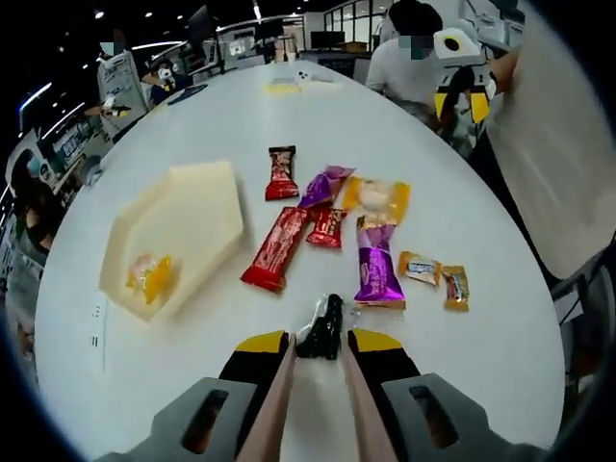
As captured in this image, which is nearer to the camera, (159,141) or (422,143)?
(422,143)

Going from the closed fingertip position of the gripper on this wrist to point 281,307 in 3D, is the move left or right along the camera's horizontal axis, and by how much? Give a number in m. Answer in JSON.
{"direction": "left", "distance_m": 0.024}

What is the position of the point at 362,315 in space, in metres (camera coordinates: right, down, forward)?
(0.039, 0.063, 0.153)

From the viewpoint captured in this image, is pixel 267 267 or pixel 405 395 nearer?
pixel 405 395

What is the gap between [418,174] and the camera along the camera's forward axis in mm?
296

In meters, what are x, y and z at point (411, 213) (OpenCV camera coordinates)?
(0.122, -0.029, 0.233)

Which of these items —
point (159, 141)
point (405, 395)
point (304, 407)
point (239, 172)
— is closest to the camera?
point (405, 395)

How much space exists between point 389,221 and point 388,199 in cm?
3.6

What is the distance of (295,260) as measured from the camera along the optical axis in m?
0.188

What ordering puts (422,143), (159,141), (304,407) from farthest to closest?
(159,141) > (422,143) > (304,407)

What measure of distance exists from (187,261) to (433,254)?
0.847ft

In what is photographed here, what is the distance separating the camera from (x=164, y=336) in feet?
0.427

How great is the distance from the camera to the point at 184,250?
18.6cm

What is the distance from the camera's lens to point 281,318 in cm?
15.2

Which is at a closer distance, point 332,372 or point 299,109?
point 332,372

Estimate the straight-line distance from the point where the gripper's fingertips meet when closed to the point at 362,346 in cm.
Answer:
4.9

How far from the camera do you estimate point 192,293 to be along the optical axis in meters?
0.161

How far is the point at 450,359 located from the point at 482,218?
0.746ft

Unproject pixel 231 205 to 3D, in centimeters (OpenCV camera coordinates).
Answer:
(-10.0, -3.8, 23.1)

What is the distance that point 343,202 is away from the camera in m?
0.226

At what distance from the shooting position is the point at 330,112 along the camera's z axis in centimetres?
51.4

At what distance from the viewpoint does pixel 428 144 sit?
398 mm

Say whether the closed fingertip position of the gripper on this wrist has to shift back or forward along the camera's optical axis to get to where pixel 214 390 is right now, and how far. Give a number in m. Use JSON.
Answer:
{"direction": "back", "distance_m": 0.076}

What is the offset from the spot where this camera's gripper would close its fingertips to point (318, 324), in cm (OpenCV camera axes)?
(0.6, 1.1, 0.9)

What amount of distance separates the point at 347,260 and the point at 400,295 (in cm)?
6.0

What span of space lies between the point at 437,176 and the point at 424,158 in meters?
0.068

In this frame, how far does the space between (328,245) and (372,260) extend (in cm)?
4.4
